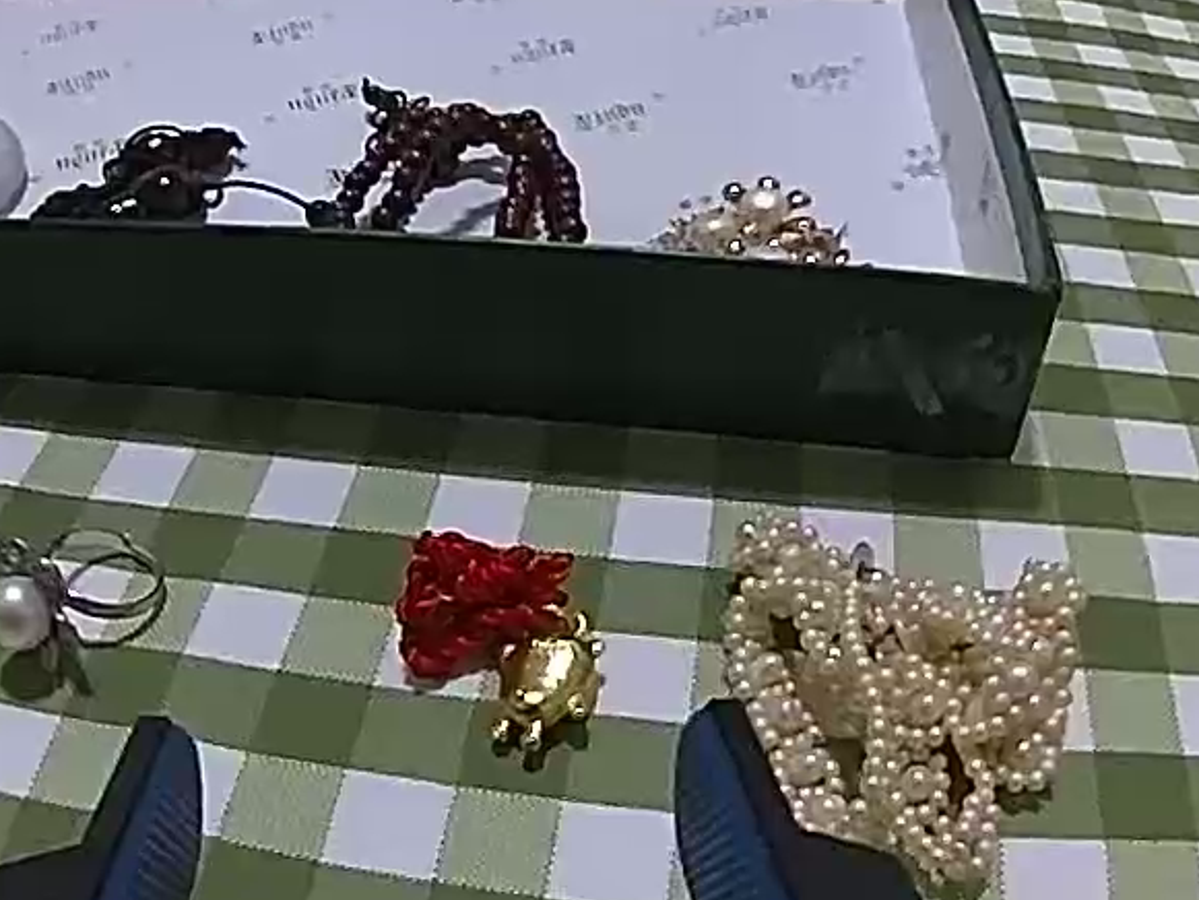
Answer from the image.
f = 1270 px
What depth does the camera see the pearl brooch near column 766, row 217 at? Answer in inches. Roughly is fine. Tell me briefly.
Roughly 9 inches from the viewpoint.
